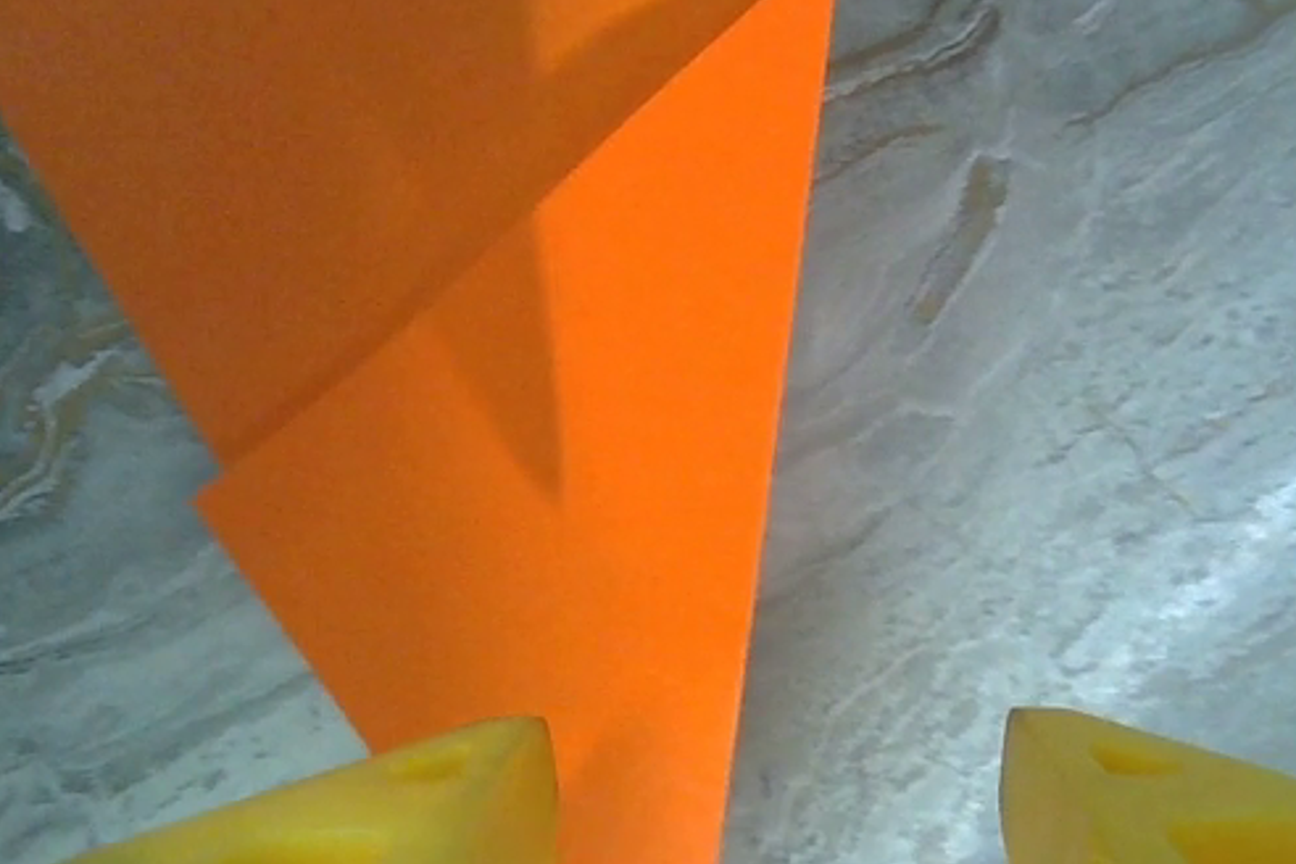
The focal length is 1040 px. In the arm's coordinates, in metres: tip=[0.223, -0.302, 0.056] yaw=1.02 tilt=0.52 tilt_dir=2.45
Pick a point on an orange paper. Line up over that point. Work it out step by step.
Orange paper: at (449, 267)
Spot straight below the gripper: (747, 674)
Error right in the picture ≈ -0.036 m
Error up in the picture ≈ 0.051 m
Picture right, in the arm's axes = (cos(yaw), sin(yaw)) = (cos(1.02), sin(1.02)) = (0.523, 0.852)
Picture up, in the arm's axes = (-sin(yaw), cos(yaw)) = (-0.852, 0.523)
Move = error right × picture right + error up × picture up = -0.036 × (0.523, 0.852) + 0.051 × (-0.852, 0.523) = (-0.062, -0.004) m
Target = tip + move = (0.223, -0.302) + (-0.062, -0.004) = (0.161, -0.306) m
Length of the move = √((-0.062)² + (-0.004)²) = 0.062 m
Lined up before the move (within 0.02 m)? 0.062 ≥ 0.02, so no
